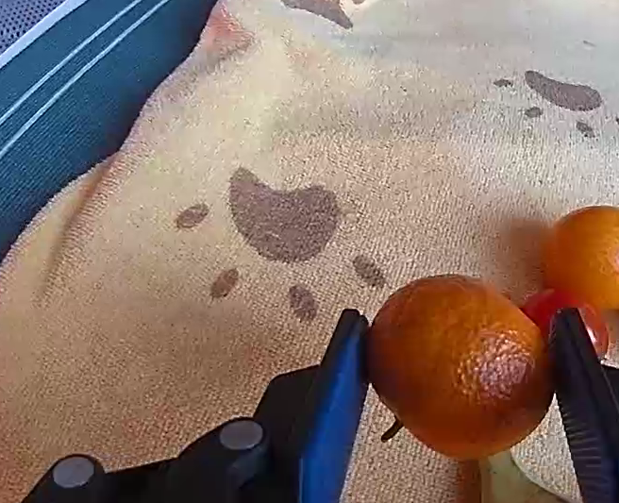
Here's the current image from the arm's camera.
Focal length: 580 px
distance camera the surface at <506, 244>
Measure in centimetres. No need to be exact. It's roughly 20 centimetres from the lens.
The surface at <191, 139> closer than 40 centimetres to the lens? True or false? True
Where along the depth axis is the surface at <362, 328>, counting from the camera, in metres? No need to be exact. Maybe 0.12 metres.
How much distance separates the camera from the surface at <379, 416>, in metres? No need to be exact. It's 0.16 metres away.
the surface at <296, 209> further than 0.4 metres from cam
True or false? False
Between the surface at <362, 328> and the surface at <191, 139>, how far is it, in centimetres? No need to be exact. Straight line: 12 centimetres.
